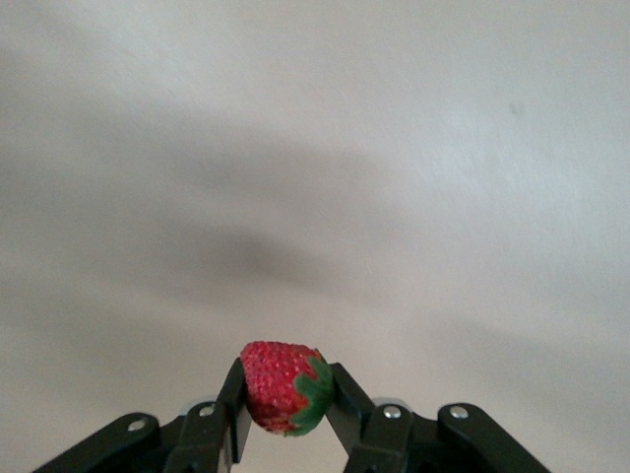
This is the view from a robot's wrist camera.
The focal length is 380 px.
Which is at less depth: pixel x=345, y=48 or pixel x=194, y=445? Pretty sure it's pixel x=194, y=445.
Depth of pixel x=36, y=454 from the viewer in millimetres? Around 365 millimetres.
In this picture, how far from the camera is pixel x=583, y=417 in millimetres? The depth is 290 millimetres.
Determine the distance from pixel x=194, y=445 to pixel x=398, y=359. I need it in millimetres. It comes to 230 millimetres.
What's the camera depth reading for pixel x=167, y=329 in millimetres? Roughly 320 millimetres.
